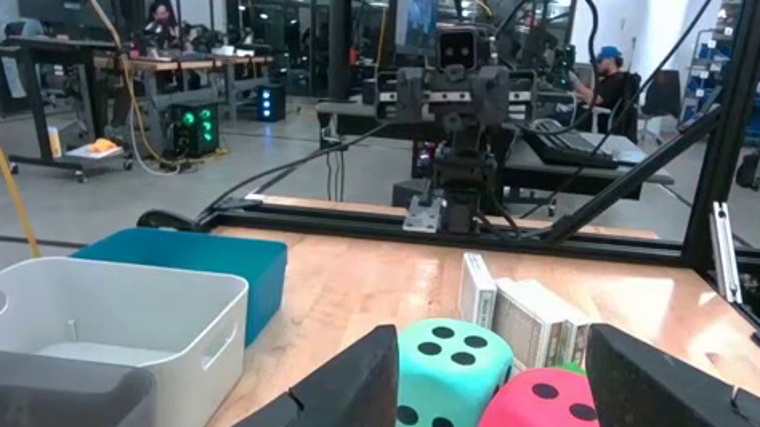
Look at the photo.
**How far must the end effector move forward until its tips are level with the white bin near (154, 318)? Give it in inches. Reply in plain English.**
12.1 inches ahead.

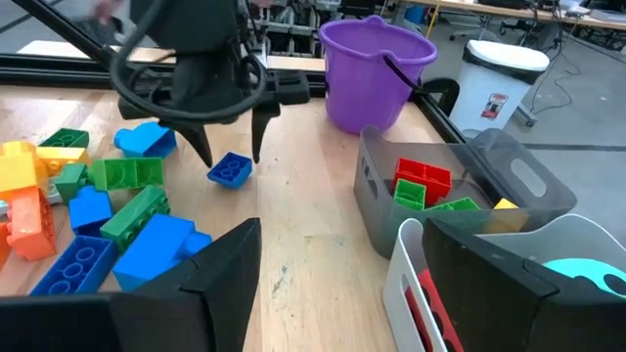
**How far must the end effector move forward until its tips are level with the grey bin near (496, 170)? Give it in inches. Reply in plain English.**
11.0 inches ahead.

